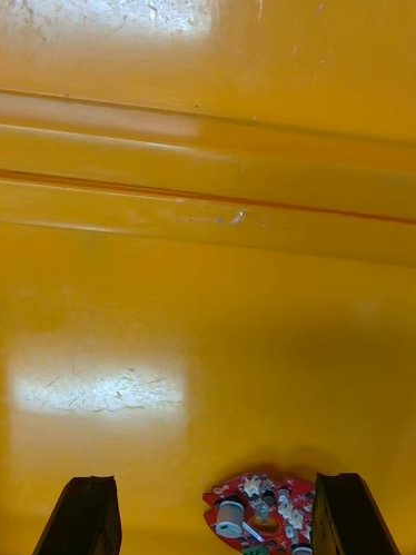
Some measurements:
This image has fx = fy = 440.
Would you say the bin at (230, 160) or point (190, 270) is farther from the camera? Of the two, the bin at (230, 160) and point (190, 270), the farther is point (190, 270).
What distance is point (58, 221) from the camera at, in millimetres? From where the picture was taken, point (58, 221) is about 146 mm away.
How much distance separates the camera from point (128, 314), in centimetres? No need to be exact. Relative to the camera, point (128, 314) sits at a depth of 23 cm.
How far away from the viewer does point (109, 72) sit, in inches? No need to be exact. From the viewpoint of this photo, point (109, 72) is 7 in away.
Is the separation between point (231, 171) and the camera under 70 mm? No.
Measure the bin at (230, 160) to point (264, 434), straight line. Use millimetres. Measured point to point, the bin at (230, 160) and point (264, 434) are 179 mm apart.
